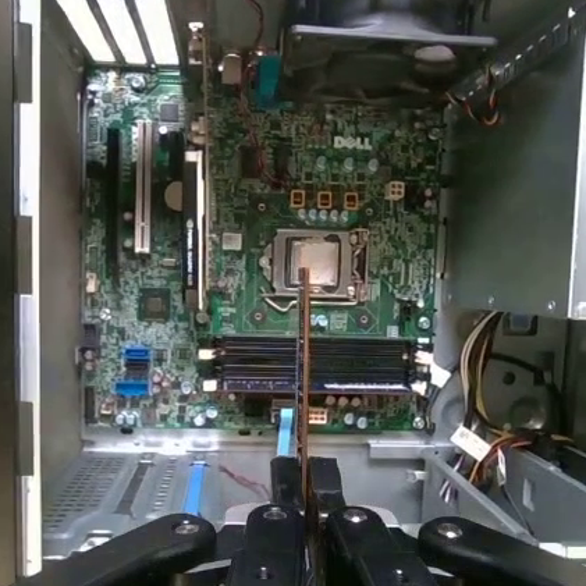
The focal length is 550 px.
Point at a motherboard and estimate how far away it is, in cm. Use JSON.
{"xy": [228, 198], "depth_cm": 37.8}
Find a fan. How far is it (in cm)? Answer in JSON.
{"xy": [359, 45], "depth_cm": 25.1}
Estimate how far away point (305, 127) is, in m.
0.377
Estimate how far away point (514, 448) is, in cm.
36.6
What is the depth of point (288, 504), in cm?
13.5
